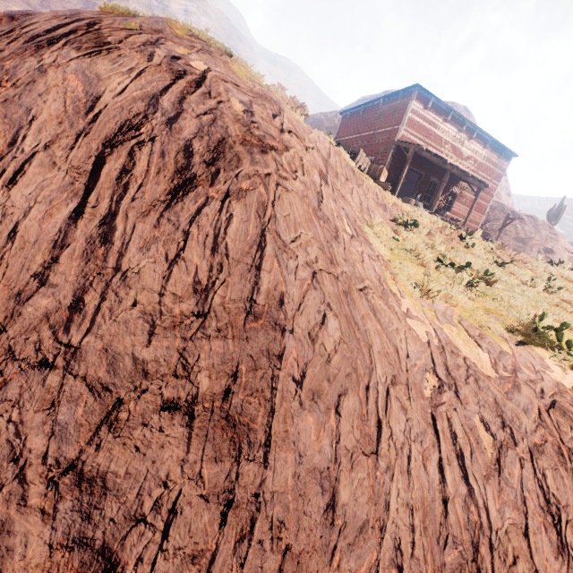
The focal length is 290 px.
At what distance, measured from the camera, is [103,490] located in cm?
217

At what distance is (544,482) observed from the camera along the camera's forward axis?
325 cm

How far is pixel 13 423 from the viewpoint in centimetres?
215

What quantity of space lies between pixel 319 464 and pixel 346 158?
901 centimetres

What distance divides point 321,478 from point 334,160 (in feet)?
26.1

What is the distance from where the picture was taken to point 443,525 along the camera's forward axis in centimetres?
282

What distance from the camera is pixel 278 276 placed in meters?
2.84

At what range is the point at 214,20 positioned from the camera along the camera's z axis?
79.6 metres

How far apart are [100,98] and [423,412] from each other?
5.07 m

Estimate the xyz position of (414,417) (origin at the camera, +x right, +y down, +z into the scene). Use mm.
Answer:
(1438, 1468, 3207)

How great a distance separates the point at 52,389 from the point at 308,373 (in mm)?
2115

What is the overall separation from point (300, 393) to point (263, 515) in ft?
3.24

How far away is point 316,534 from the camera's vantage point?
242 cm

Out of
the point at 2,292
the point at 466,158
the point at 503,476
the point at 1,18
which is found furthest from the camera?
the point at 466,158

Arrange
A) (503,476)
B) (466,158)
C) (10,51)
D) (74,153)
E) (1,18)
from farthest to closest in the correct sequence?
(466,158) → (1,18) → (10,51) → (503,476) → (74,153)

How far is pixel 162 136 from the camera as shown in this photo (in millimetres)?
3002

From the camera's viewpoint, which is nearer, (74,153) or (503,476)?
(74,153)

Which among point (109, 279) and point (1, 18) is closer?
point (109, 279)

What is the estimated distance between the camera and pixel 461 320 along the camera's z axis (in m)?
4.79

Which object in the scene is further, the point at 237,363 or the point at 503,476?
the point at 503,476

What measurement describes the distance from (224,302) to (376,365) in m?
1.89

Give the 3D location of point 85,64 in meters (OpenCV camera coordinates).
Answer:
(-2.39, -2.65, 3.41)

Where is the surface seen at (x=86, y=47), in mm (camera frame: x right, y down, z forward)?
(-2513, -2996, 3598)
